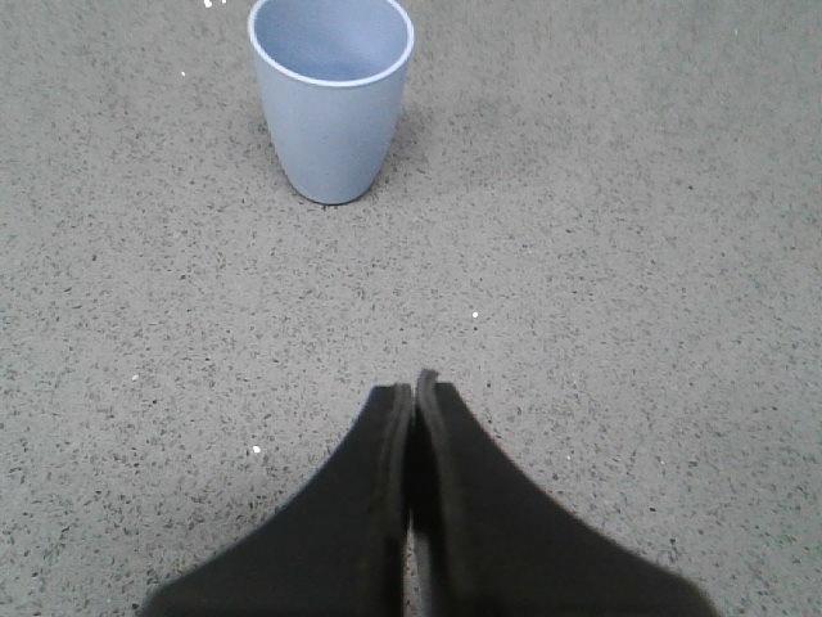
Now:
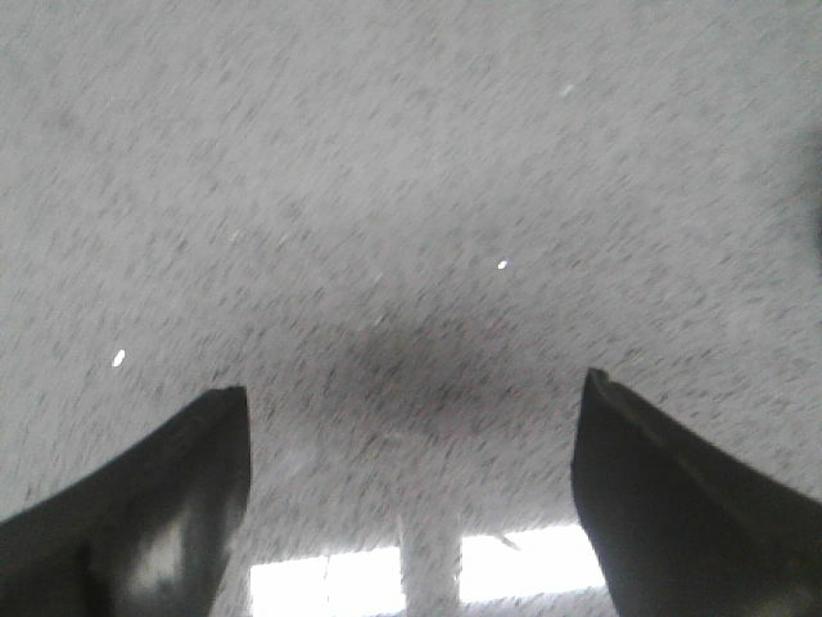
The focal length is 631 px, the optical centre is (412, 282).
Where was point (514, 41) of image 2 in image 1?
[449, 44]
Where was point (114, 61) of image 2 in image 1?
[138, 19]
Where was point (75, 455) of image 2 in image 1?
[49, 277]
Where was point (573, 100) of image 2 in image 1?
[491, 83]
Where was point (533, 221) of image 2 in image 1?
[460, 152]
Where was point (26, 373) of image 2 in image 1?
[17, 213]
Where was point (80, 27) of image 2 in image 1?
out of view
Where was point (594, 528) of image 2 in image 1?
on the gripper
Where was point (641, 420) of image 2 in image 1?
on the gripper
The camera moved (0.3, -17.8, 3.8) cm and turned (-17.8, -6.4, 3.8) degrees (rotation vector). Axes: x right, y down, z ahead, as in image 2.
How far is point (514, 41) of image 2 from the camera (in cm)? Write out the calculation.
In image 1: (449, 44)
Lens distortion: small
Without the rotation = (449, 44) rotated by (17.8, 6.4, -3.8) degrees = (509, -230)
Shift in y = -230 - 41 = -271 px
Pixels from centre = -230 - 282 = -512 px
Depth = (focal length · move down - pixels from centre · move ahead) / shift = (631 · (-17.8) - (-512) · 3.8) / (-271) = (-11231.8 - (-1945.6)) / (-271) = -9286.2 / (-271) = 34.3 cm
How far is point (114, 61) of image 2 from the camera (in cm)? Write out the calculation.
In image 1: (138, 19)
Lens distortion: small
Without the rotation = (138, 19) rotated by (17.8, 6.4, -3.8) degrees = (148, -212)
Shift in y = -212 - 61 = -273 px
Pixels from centre = -212 - 282 = -494 px
Depth = (focal length · move down - pixels from centre · move ahead) / shift = (631 · (-17.8) - (-494) · 3.8) / (-273) = (-11231.8 - (-1877.2)) / (-273) = -9354.6 / (-273) = 34.3 cm
